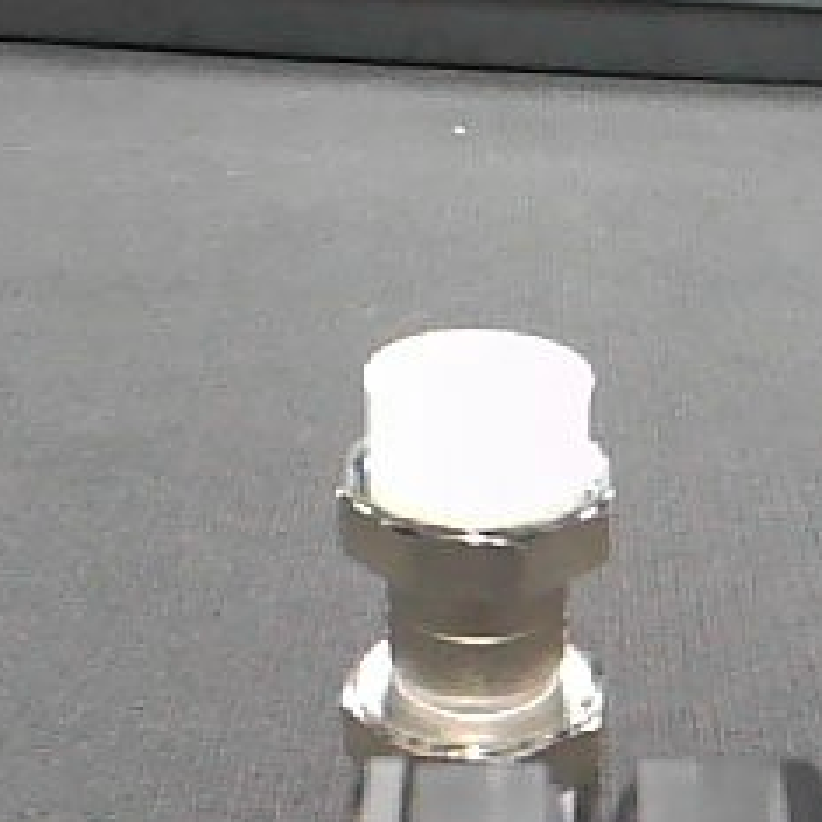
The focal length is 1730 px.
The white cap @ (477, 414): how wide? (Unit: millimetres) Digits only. 36
